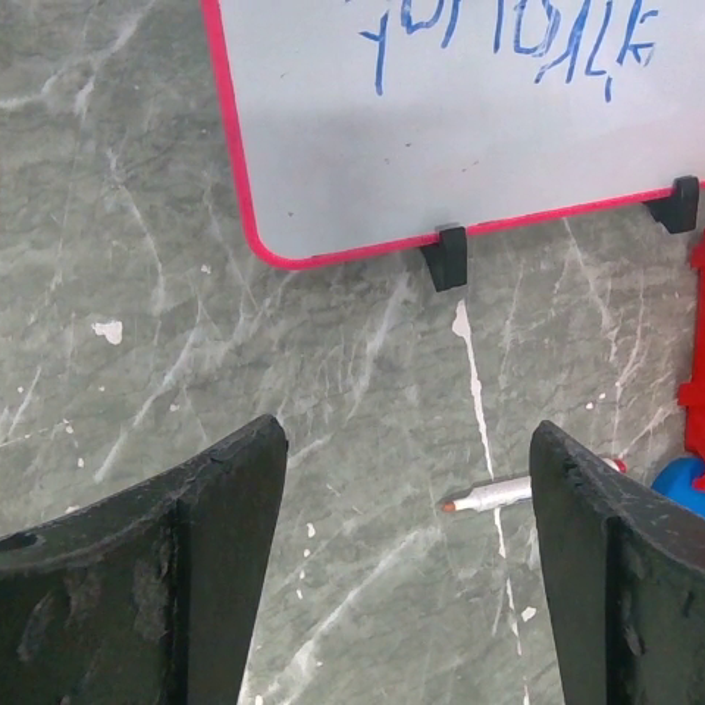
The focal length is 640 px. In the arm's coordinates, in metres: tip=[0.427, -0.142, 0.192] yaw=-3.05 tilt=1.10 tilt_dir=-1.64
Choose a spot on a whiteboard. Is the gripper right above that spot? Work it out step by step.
Whiteboard: at (426, 116)
Spot straight below the gripper: (306, 452)
Error right in the image: about 0.033 m
Error up in the image: about 0.143 m
Image right, in the arm's axes = (cos(yaw), sin(yaw)) = (cos(-3.05), sin(-3.05)) = (-0.996, -0.091)
Image up, in the arm's axes = (-sin(yaw), cos(yaw)) = (0.091, -0.996)
Move = error right * image right + error up * image up = 0.033 * (-0.996, -0.091) + 0.143 * (0.091, -0.996) = (-0.020, -0.145) m
Goal = tip + move = (0.427, -0.142) + (-0.020, -0.145) = (0.407, -0.287) m
Length of the move = sqrt((-0.020)^2 + (-0.145)^2) = 0.146 m
Lined up (within 0.02 m)? 0.146 >= 0.02, so no
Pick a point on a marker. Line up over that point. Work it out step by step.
Marker: at (495, 495)
Spot straight below the gripper: (306, 452)
Error right in the image: about 0.099 m
Error up in the image: about -0.021 m
Image right, in the arm's axes = (cos(yaw), sin(yaw)) = (cos(-3.05), sin(-3.05)) = (-0.996, -0.091)
Image up, in the arm's axes = (-sin(yaw), cos(yaw)) = (0.091, -0.996)
Move = error right * image right + error up * image up = 0.099 * (-0.996, -0.091) + (-0.021) * (0.091, -0.996) = (-0.101, 0.012) m
Goal = tip + move = (0.427, -0.142) + (-0.101, 0.012) = (0.326, -0.130) m
Length of the move = sqrt((-0.101)^2 + 0.012^2) = 0.102 m
Lined up before the move (within 0.02 m)? 0.102 >= 0.02, so no
